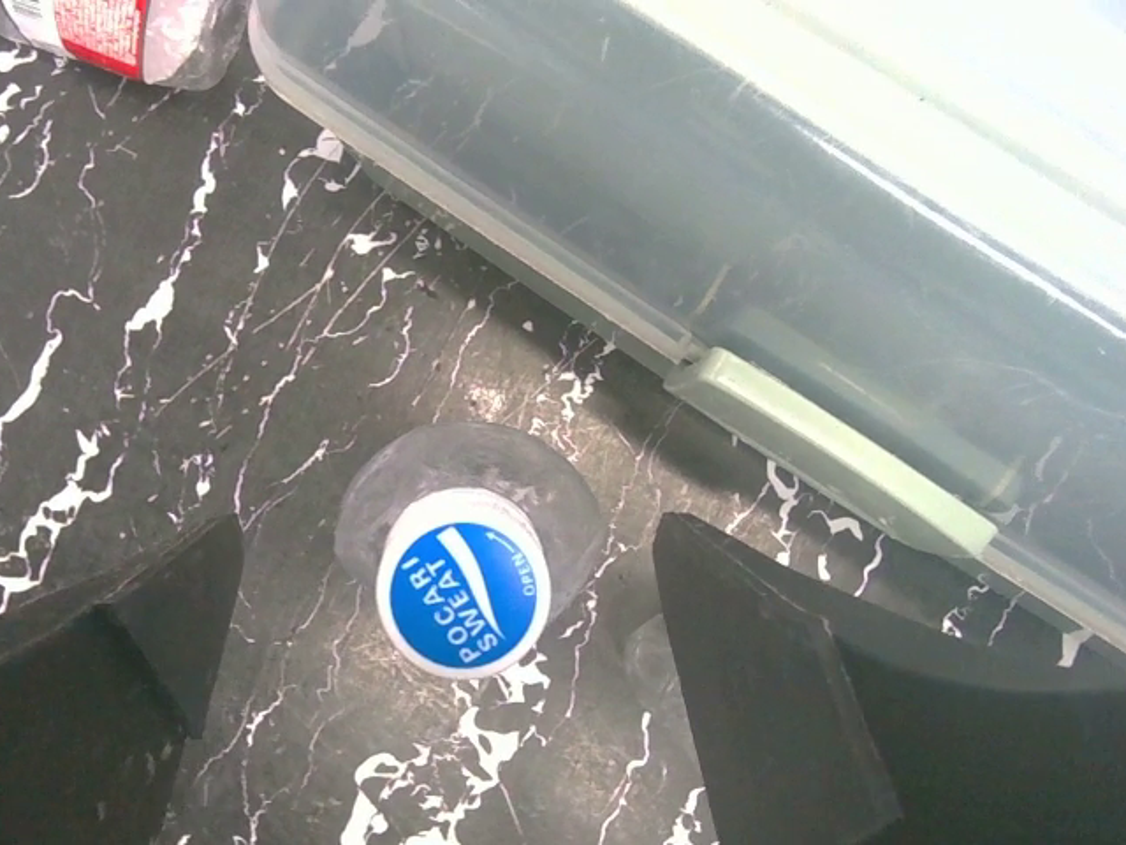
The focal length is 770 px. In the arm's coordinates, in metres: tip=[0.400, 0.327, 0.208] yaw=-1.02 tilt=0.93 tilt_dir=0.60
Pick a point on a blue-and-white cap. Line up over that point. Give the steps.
Blue-and-white cap: pixel (463, 571)
Where the gripper would land: (447, 527)
Offset right in the picture ≈ 0.004 m
Offset up in the picture ≈ -0.005 m
Picture right, in the arm's axes = (cos(yaw), sin(yaw)) = (cos(-1.02), sin(-1.02)) = (0.523, -0.852)
Picture up, in the arm's axes = (-sin(yaw), cos(yaw)) = (0.852, 0.523)
Move = offset right × picture right + offset up × picture up = 0.004 × (0.523, -0.852) + (-0.005) × (0.852, 0.523) = (-0.002, -0.006) m
New position = tip + move = (0.400, 0.327) + (-0.002, -0.006) = (0.398, 0.321) m
Length of the move = √((-0.002)² + (-0.006)²) = 0.006 m
Already lined up (within 0.02 m)? 0.006 < 0.02, so yes
